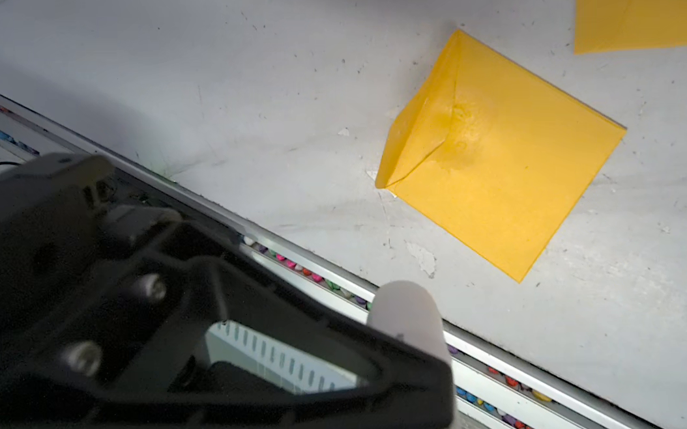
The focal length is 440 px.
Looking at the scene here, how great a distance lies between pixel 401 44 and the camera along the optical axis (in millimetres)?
276

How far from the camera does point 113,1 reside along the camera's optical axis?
39.9 centimetres

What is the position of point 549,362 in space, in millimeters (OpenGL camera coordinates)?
(140, -94, -283)

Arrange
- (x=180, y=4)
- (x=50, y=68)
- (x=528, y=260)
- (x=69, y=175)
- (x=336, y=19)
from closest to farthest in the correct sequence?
(x=69, y=175), (x=528, y=260), (x=336, y=19), (x=180, y=4), (x=50, y=68)

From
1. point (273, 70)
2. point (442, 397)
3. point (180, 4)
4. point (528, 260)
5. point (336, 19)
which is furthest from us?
point (180, 4)

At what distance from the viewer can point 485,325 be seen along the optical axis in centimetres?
30.0

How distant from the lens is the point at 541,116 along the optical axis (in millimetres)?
242

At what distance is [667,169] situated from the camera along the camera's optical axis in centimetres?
21.6

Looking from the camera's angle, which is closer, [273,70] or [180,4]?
[273,70]

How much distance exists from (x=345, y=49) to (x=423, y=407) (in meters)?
0.251

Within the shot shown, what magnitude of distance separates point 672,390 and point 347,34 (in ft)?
0.966

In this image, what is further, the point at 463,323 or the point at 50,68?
the point at 50,68

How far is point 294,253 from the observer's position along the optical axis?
0.374m

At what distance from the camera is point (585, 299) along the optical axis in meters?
0.258

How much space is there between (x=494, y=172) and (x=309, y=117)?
0.460 feet

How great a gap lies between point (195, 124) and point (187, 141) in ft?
0.062

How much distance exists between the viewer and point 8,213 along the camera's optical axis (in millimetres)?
101

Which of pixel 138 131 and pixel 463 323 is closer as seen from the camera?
pixel 463 323

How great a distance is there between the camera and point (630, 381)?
25.7cm

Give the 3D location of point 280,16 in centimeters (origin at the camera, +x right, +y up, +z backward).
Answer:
(-4.2, 13.0, -31.6)

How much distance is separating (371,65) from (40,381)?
0.248 m

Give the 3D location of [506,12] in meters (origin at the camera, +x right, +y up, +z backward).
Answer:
(0.093, 0.107, -0.237)

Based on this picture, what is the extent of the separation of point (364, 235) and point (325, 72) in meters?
0.113
